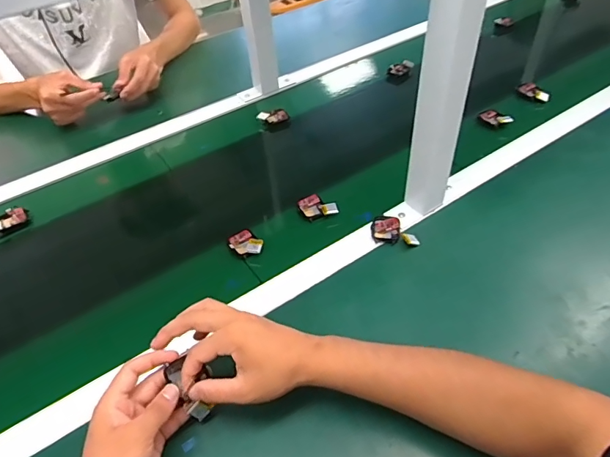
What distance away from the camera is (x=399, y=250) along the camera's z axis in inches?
22.74

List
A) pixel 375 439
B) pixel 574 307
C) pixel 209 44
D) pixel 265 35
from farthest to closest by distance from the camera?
pixel 209 44, pixel 265 35, pixel 574 307, pixel 375 439

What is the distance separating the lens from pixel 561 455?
0.354m

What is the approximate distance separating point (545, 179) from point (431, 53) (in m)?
0.304

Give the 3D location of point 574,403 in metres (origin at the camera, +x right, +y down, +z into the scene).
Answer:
(0.215, 0.140, 0.355)

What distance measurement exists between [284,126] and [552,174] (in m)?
0.448

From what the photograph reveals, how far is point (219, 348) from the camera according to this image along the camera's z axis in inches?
15.95

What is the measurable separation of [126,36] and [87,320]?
0.737 m

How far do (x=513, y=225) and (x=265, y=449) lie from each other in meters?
0.421

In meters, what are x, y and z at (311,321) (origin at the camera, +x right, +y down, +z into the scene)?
(0.007, 0.110, 0.525)

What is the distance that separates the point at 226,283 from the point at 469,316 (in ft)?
0.986

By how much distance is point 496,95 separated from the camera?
75.8cm

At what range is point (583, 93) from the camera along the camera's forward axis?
126.5 cm

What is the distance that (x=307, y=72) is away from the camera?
2.849 feet

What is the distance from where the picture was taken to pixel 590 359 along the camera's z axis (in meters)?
0.466

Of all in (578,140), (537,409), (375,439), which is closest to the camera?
(537,409)

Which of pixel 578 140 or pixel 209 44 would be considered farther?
pixel 209 44

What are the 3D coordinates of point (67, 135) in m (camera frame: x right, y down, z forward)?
(-0.464, -0.183, 0.873)

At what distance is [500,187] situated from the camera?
64.8 centimetres

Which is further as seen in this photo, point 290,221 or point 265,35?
point 265,35

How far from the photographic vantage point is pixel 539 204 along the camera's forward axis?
2.067 feet

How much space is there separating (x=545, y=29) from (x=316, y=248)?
3.511ft

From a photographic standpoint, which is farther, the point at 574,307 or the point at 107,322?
the point at 107,322
